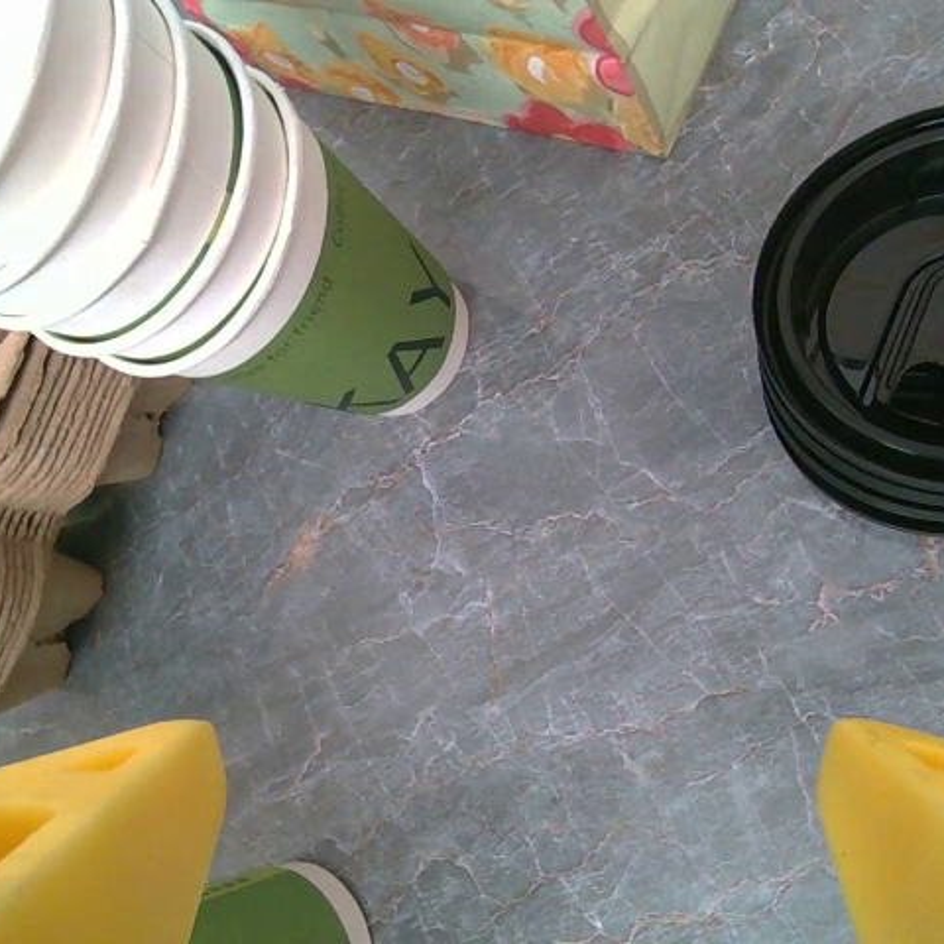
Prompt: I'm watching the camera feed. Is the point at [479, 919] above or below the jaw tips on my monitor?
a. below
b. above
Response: a

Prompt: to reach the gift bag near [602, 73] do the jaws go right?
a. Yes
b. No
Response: a

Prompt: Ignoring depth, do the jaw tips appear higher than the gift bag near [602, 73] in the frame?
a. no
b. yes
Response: a

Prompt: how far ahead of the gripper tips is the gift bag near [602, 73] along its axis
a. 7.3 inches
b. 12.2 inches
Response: a

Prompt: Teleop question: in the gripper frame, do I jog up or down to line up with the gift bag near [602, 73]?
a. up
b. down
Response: a

